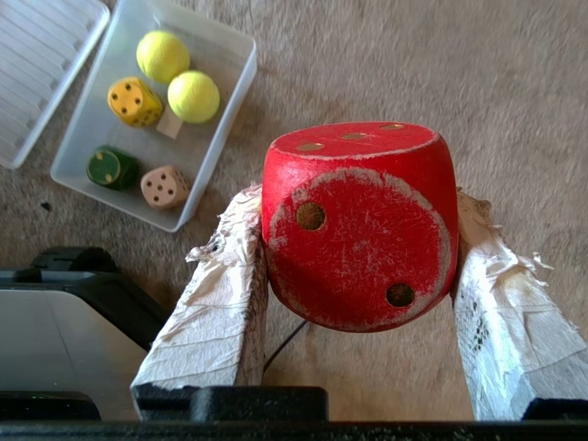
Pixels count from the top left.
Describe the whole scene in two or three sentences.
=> Seen from above, two gripper fingers wrapped in ragged, pale tape hold a scuffed red die over a beige-brown carpet. To the upper left is a clear plastic box with two yellow-green balls and three smaller dice, with a ribbed lid beside it. Part of a black and grey object shows at the lower left.
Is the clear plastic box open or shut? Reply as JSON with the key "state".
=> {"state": "open"}
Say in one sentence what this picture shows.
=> A gripper with tape-wrapped fingers holds a worn red die above a carpet, near a plastic box of dice and tennis balls.
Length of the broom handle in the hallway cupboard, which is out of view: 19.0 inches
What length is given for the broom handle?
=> 19.0 inches
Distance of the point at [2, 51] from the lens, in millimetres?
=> roughly 606 mm
